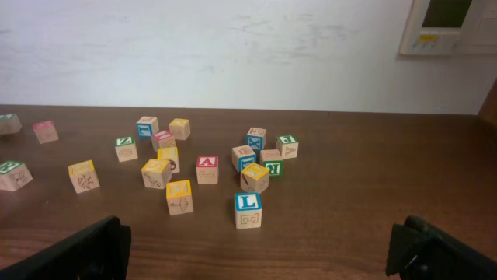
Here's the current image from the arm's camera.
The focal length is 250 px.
(1) side-to-side offset of the cube at pixel (206, 168) from fingertips
Round it.
Solution: 2 in to the left
(2) Along the line the hand is pointing, how far ahead of the fingertips does the cube at pixel (206, 168) lie? Round it.
Solution: 10 in
